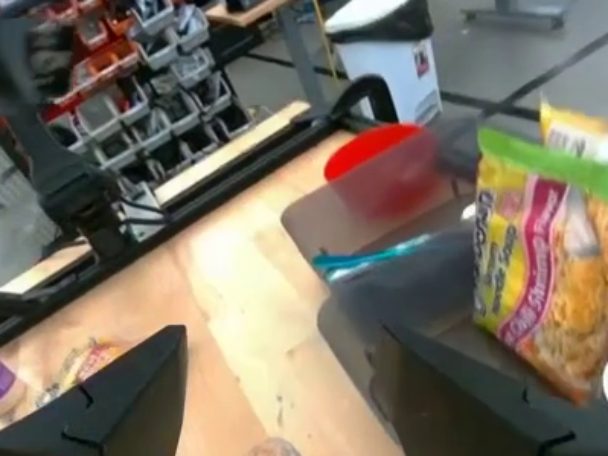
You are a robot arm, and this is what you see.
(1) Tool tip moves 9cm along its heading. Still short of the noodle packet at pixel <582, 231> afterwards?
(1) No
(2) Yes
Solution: 2
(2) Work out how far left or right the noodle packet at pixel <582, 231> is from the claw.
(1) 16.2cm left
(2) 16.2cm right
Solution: 2
